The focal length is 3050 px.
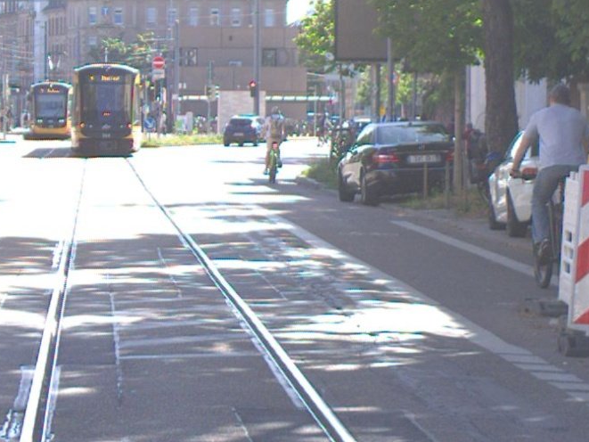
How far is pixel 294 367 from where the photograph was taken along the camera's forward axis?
58.2 ft

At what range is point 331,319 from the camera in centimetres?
2253

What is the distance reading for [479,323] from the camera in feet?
74.0

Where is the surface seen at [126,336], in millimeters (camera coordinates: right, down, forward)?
(-1127, 765, 20407)

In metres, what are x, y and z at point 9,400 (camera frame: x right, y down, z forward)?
(-1.49, 0.93, 15.90)

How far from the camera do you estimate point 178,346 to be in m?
19.6

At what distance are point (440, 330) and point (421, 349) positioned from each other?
5.20ft

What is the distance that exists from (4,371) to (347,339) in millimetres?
3539

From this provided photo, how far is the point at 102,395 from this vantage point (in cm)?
1634

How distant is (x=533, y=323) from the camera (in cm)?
2293

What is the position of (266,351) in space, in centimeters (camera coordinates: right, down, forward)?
(-17, 82, 1929)

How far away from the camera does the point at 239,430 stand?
47.8ft

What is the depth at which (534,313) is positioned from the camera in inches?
941

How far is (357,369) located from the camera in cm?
1817
